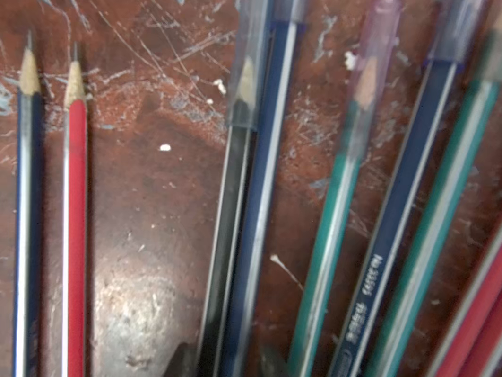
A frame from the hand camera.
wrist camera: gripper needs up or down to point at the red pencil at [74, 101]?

Up.

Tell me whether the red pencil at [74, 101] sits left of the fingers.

Yep.

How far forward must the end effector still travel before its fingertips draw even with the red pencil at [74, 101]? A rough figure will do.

37 millimeters.

